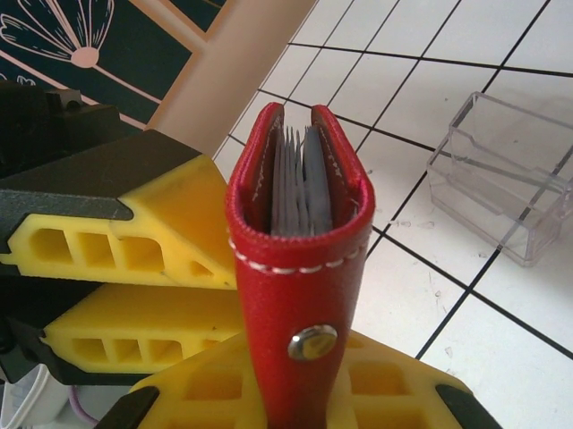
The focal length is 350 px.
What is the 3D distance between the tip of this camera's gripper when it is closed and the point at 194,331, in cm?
3.1

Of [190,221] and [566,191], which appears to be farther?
[566,191]

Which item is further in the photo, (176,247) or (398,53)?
(398,53)

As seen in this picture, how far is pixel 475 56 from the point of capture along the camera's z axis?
0.368 meters

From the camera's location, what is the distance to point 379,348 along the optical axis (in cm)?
7.5

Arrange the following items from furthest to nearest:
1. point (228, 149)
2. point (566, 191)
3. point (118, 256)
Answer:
point (228, 149), point (566, 191), point (118, 256)

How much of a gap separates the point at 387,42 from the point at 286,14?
0.981 feet

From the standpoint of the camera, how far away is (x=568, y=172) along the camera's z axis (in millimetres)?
273

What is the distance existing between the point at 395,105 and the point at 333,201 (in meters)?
0.394

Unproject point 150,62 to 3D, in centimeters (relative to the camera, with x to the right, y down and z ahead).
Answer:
(-23.8, -27.5, 61.7)

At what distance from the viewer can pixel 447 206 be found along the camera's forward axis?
1.073ft

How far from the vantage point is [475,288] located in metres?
0.285

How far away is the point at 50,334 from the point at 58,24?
1.988ft

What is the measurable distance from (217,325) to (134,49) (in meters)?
0.634

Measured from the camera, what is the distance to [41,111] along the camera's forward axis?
4.47 inches

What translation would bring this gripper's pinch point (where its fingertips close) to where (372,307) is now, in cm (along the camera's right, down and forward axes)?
(8.1, 5.1, 24.5)

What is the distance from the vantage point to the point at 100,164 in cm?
9.5

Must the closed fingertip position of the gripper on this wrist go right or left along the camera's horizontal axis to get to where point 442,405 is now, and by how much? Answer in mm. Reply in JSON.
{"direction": "right", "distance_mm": 23}

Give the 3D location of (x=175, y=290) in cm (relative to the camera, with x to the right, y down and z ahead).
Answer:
(-3.6, 2.4, 11.6)

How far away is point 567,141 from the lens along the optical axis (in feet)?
0.922

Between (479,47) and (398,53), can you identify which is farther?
(398,53)

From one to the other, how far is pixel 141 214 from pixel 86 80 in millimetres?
622

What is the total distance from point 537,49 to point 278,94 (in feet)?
1.228

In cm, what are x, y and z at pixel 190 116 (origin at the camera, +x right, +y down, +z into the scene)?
(-18.7, -19.9, 68.9)

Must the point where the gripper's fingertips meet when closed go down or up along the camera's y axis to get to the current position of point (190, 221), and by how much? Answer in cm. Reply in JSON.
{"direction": "up", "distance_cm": 3.4}

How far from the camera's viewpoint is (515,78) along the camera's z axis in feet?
1.085

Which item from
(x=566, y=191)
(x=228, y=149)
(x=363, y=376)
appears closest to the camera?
(x=363, y=376)
